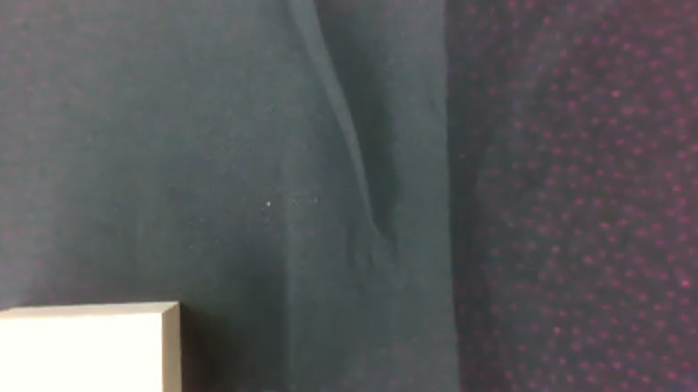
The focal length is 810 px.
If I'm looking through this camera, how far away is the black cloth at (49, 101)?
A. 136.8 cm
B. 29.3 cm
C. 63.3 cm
B
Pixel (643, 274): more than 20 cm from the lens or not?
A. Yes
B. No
A
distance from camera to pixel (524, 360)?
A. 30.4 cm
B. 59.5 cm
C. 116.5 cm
A
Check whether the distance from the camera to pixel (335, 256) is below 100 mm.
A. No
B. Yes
A
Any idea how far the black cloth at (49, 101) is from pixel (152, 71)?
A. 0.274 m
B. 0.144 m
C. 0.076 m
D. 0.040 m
D
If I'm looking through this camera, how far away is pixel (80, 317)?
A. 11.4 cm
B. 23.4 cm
B
